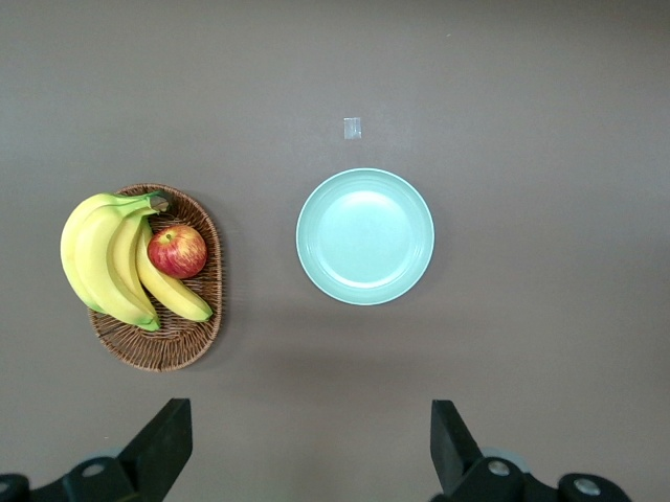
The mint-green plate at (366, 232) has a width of 20 centimeters.
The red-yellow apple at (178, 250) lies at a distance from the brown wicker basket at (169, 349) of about 18 centimeters.
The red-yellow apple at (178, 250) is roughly 8 centimeters across.
